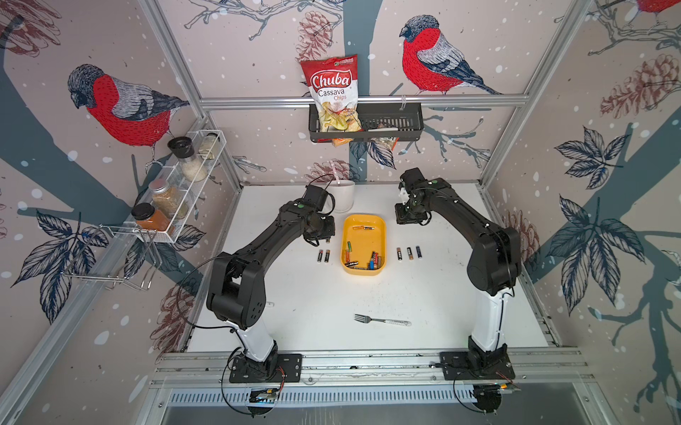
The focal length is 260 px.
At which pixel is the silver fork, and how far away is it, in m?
(365, 319), 0.836 m
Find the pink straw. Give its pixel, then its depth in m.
(336, 176), 1.099 m
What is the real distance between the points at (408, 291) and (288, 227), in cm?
53.0
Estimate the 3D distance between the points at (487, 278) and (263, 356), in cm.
54.7
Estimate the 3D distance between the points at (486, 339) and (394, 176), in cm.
79.4
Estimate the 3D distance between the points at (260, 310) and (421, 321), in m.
0.550
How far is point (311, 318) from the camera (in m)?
0.844
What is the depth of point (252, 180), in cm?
126.4
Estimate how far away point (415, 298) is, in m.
0.886
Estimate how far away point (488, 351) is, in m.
0.636
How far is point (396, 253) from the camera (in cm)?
99.2
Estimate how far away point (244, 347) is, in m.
0.582
